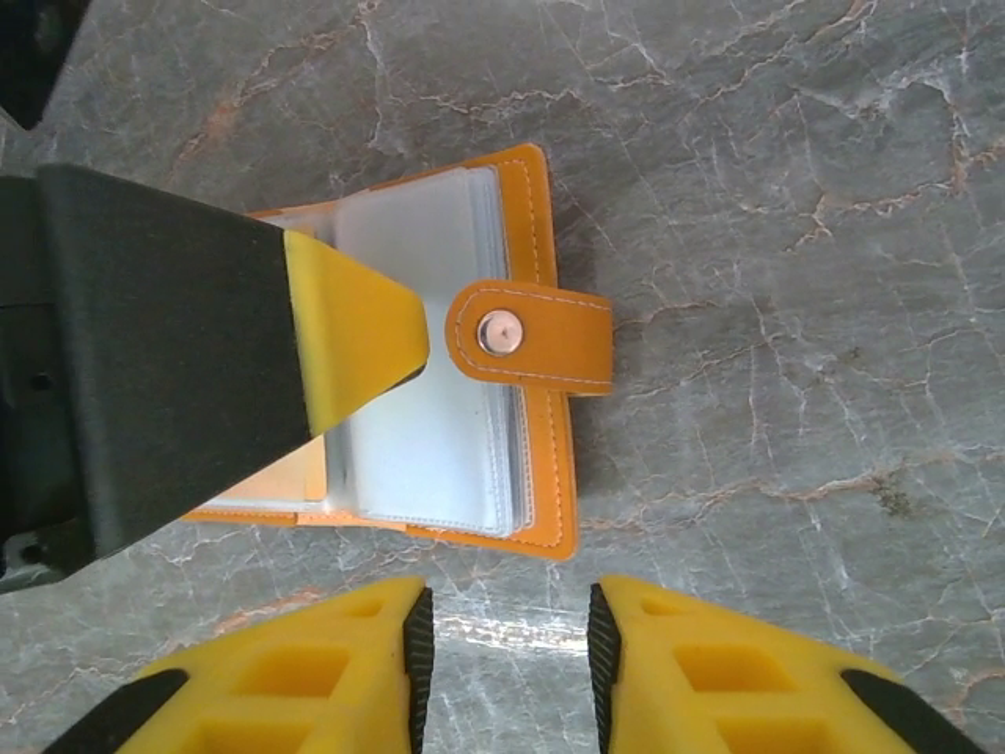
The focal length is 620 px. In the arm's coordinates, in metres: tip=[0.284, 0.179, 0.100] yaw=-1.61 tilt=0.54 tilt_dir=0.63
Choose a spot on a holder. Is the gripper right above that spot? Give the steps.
Holder: pixel (542, 489)
Spot straight below the gripper: (616, 483)
Error right in the image ≈ -0.014 m
Error up in the image ≈ 0.002 m
Image right, in the arm's axes = (cos(yaw), sin(yaw)) = (cos(-1.61), sin(-1.61)) = (-0.039, -0.999)
Image up, in the arm's axes = (-sin(yaw), cos(yaw)) = (0.999, -0.039)
Move = error right × image right + error up × image up = -0.014 × (-0.039, -0.999) + 0.002 × (0.999, -0.039) = (0.003, 0.014) m
Target = tip + move = (0.284, 0.179) + (0.003, 0.014) = (0.287, 0.193) m
Length of the move = √(0.003² + 0.014²) = 0.014 m
Lined up (within 0.02 m)? 0.014 < 0.02, so yes
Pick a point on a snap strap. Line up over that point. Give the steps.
Snap strap: pixel (534, 333)
Spot straight below the gripper: (616, 483)
Error right in the image ≈ -0.010 m
Error up in the image ≈ 0.042 m
Image right, in the arm's axes = (cos(yaw), sin(yaw)) = (cos(-1.61), sin(-1.61)) = (-0.039, -0.999)
Image up, in the arm's axes = (-sin(yaw), cos(yaw)) = (0.999, -0.039)
Move = error right × image right + error up × image up = -0.010 × (-0.039, -0.999) + 0.042 × (0.999, -0.039) = (0.042, 0.008) m
Target = tip + move = (0.284, 0.179) + (0.042, 0.008) = (0.326, 0.187) m
Length of the move = √(0.042² + 0.008²) = 0.043 m
Lined up before moving (within 0.02 m)? 0.043 ≥ 0.02, so no
